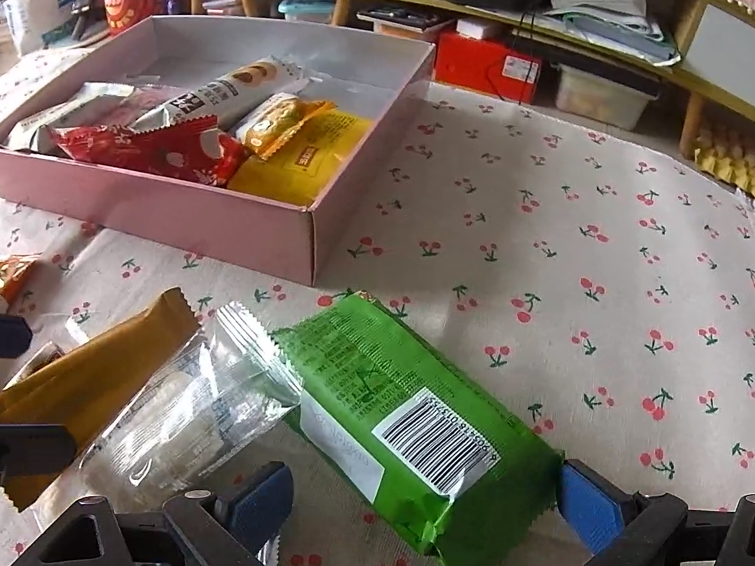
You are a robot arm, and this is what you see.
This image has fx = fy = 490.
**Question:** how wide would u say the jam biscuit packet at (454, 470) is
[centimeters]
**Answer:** 4.7 cm

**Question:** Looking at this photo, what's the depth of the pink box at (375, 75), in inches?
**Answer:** 12.0 in

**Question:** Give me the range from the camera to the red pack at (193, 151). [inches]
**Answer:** 7.6 in

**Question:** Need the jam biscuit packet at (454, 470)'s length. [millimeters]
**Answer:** 95 mm

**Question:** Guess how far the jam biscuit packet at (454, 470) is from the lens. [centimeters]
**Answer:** 12.7 cm

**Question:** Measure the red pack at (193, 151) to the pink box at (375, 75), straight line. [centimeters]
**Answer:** 16.7 cm

